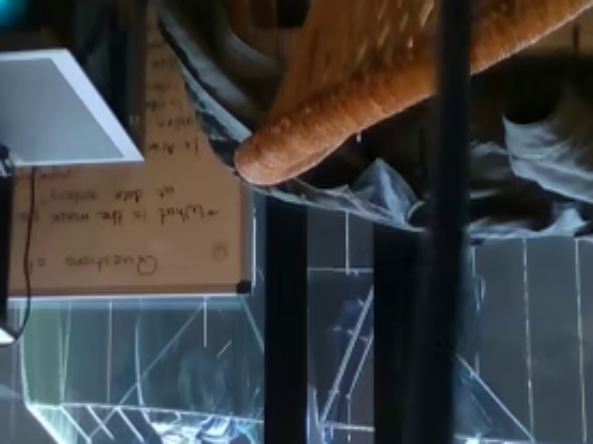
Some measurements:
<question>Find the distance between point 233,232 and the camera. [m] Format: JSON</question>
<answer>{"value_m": 2.48}</answer>
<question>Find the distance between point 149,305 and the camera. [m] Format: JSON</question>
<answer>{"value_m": 2.62}</answer>
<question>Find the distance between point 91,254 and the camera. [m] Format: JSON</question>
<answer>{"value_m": 2.47}</answer>
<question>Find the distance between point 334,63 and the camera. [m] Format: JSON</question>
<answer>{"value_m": 1.25}</answer>
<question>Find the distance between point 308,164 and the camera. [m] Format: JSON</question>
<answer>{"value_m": 1.33}</answer>
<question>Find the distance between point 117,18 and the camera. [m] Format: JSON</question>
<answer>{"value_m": 2.09}</answer>
